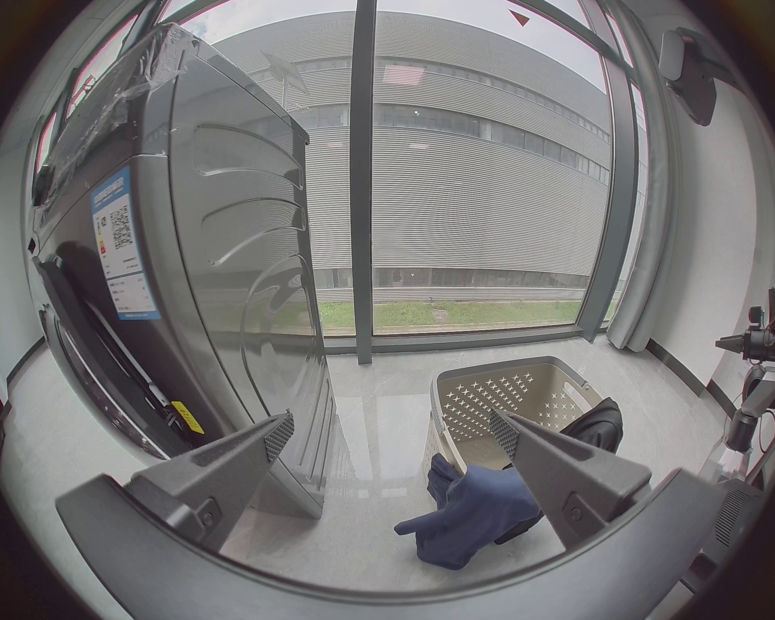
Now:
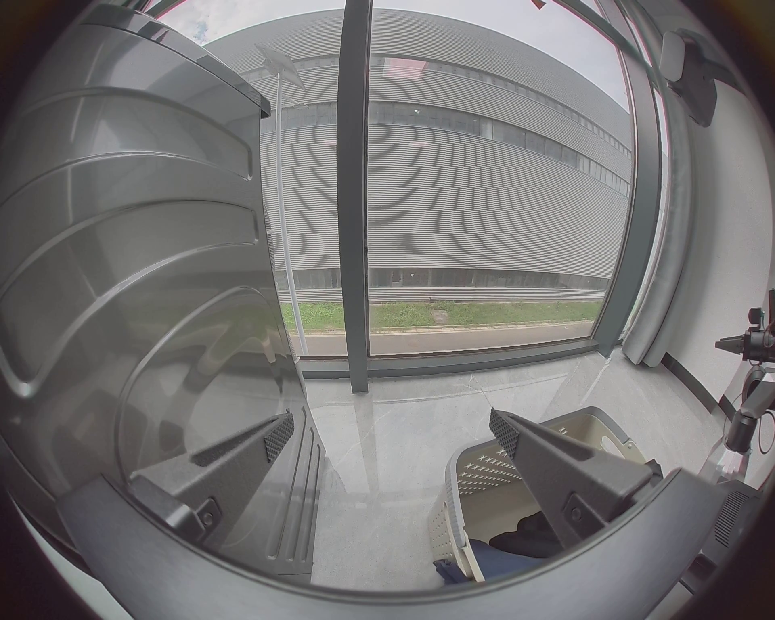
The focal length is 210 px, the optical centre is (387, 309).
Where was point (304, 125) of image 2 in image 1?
[321, 142]
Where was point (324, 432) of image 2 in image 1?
[335, 394]
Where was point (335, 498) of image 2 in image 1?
[345, 445]
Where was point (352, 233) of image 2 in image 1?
[361, 229]
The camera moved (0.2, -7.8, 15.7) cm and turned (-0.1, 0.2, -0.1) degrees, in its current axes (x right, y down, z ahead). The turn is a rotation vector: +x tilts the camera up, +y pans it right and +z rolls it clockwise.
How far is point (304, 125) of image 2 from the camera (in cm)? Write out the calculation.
Same point in image 1: (321, 142)
Lens distortion: too large to triangulate
Depth by eye ≈ 47.5 cm
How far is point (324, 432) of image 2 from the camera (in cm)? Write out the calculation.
Same point in image 1: (335, 394)
Lens distortion: too large to triangulate
Depth by eye ≈ 63.0 cm
